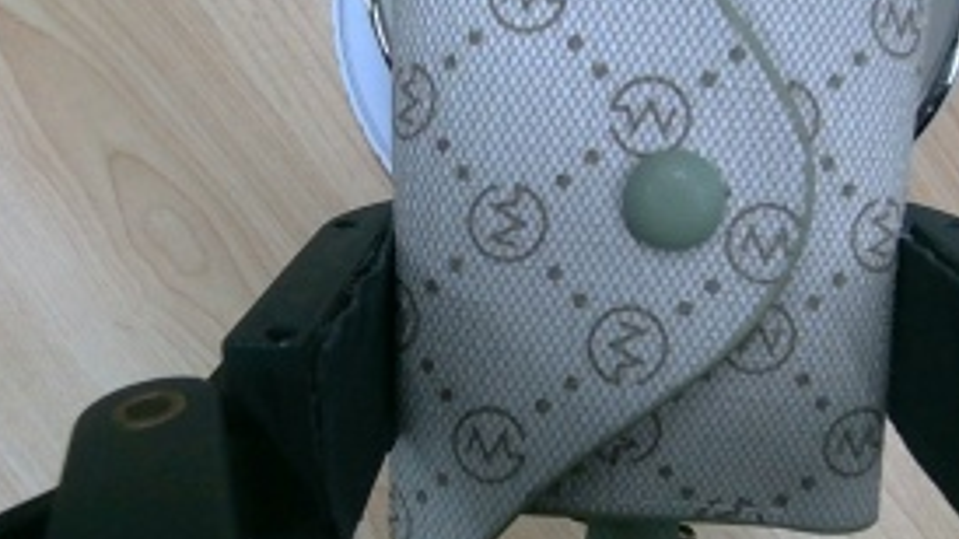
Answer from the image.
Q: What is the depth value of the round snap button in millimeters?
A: 77 millimetres
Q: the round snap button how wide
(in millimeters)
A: 11 millimetres
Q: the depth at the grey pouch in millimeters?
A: 78 millimetres
